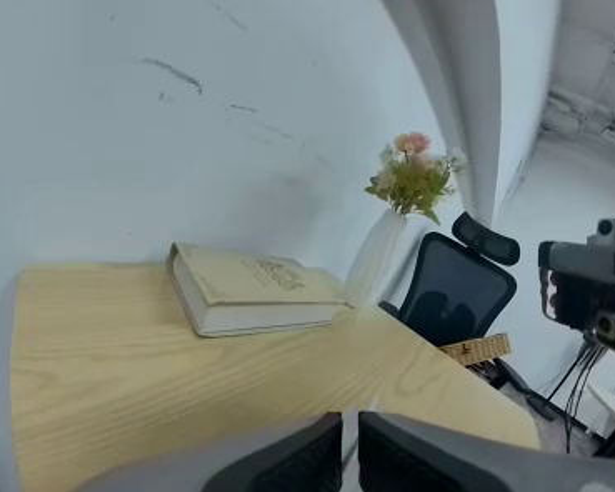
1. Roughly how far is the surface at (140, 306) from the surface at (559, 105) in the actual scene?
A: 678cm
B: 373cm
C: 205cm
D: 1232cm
B: 373cm
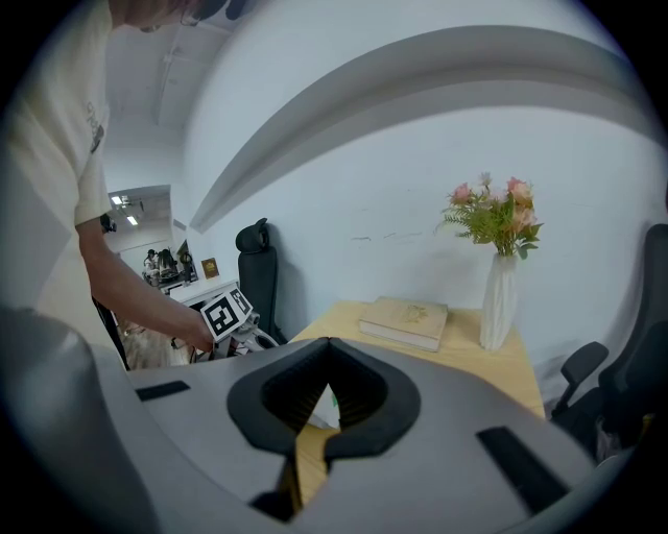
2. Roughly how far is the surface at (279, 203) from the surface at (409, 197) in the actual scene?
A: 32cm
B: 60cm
B: 60cm
